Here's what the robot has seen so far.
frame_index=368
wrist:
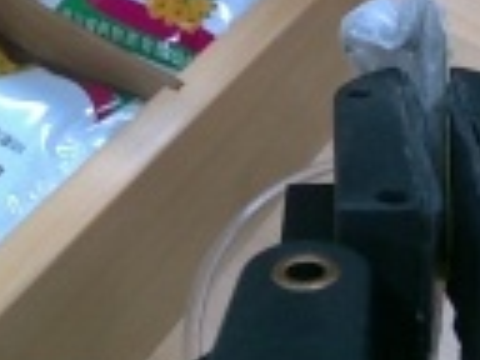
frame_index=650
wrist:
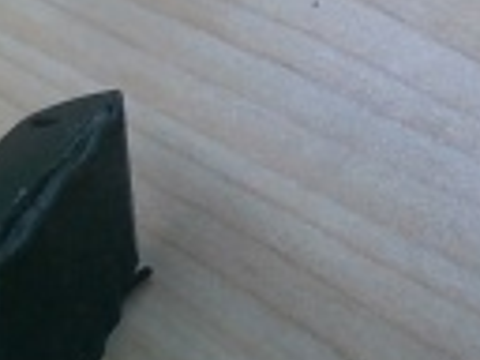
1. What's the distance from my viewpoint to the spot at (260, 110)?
114 mm.
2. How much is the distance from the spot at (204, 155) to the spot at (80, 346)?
39 mm.
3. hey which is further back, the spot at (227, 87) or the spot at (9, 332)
The spot at (227, 87).
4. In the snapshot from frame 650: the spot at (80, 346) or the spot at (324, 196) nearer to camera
The spot at (80, 346).
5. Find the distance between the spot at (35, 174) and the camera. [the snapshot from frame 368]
193 mm.
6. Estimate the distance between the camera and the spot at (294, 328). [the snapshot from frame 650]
102 mm.
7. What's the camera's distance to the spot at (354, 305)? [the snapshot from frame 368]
65 mm.
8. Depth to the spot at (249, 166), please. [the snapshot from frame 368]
233 mm.
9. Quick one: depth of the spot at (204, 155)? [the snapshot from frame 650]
112 mm.
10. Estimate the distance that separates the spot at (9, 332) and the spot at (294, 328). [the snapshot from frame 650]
44 mm.
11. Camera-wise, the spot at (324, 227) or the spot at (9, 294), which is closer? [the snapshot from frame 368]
The spot at (324, 227).
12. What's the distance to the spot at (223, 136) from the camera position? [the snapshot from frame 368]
207 mm.
